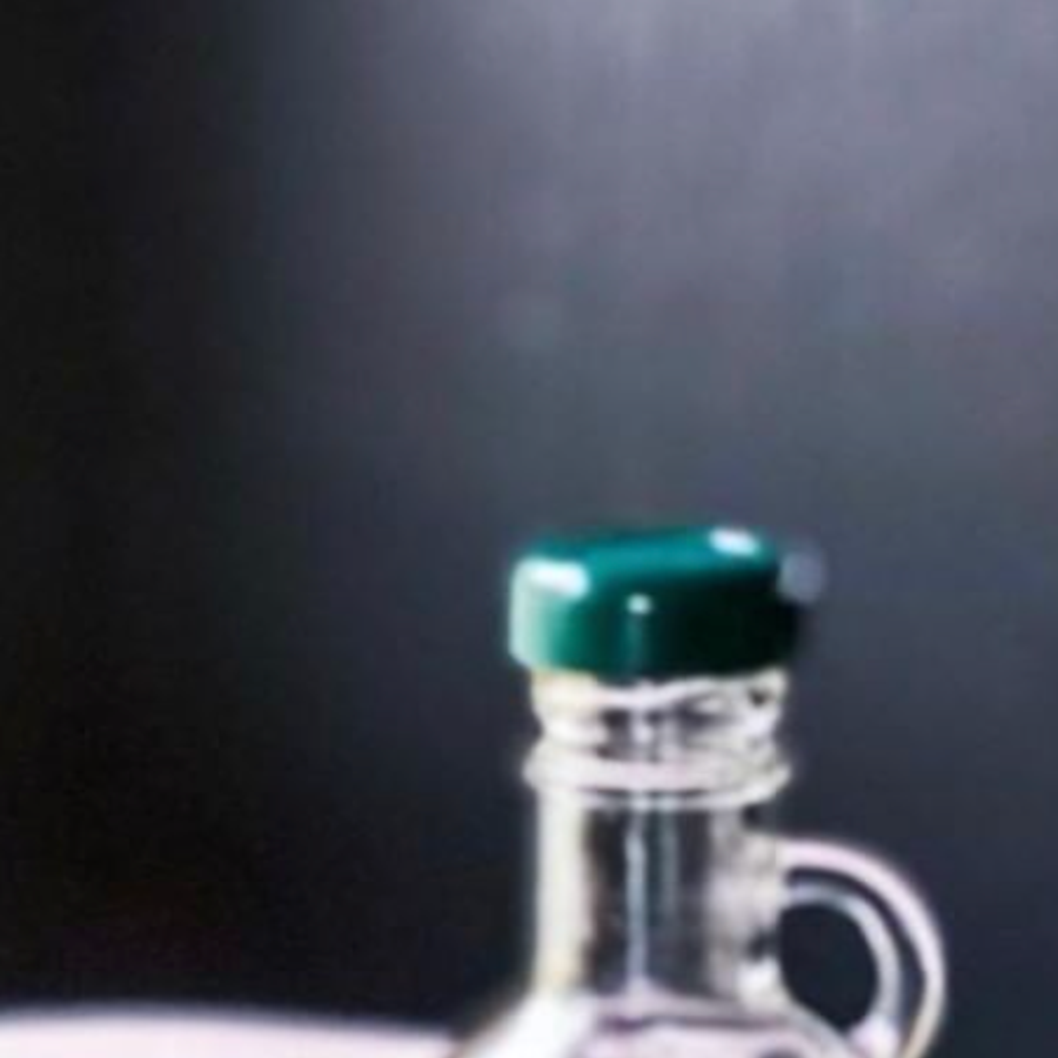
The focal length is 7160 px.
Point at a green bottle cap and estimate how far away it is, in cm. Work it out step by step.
Pixel: (659, 603)
Edge pixels: (511, 607), (819, 591)
Apparent size = √((819 - 511)² + (607 - 591)²) = 308 px
Actual size ≈ 3.4 cm
Distance = focal length · actual size / apparent size = 7160 · 3.4 / 308 = 79.0 cm
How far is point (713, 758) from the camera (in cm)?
80.9
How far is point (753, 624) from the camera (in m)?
0.782
